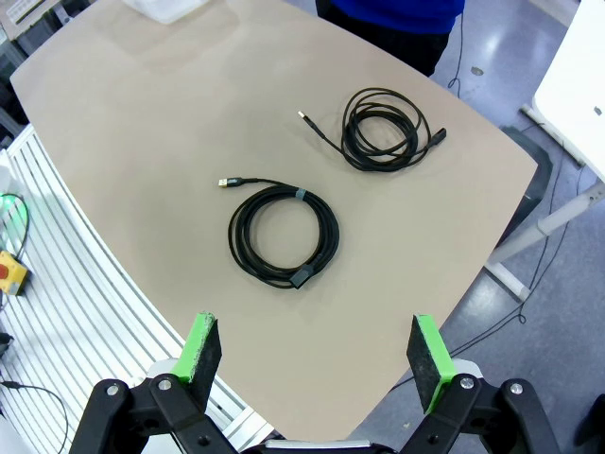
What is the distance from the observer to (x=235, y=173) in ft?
1.663

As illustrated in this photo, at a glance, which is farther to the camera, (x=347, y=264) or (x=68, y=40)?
(x=68, y=40)

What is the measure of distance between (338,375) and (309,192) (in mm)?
250

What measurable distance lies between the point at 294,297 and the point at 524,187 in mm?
419

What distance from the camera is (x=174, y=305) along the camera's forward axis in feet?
1.468

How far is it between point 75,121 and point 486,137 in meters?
0.790

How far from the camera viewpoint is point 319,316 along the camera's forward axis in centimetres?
43.9

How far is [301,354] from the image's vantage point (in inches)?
16.71

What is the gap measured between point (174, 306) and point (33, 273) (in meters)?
0.484

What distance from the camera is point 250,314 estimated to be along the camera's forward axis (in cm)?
44.2

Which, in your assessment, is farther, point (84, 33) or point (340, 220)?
point (84, 33)

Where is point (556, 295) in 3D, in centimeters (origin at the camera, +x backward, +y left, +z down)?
(-126.3, -116.6, 27.4)

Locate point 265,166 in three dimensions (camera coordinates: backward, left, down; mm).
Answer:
(-508, 59, -105)

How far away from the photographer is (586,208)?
2.319 feet

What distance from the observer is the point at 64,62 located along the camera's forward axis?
63.0 centimetres

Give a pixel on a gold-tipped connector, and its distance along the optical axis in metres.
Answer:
(223, 182), 0.493 metres

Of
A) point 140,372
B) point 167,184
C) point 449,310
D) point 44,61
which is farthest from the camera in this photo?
point 44,61

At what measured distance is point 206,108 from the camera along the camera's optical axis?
54.9cm
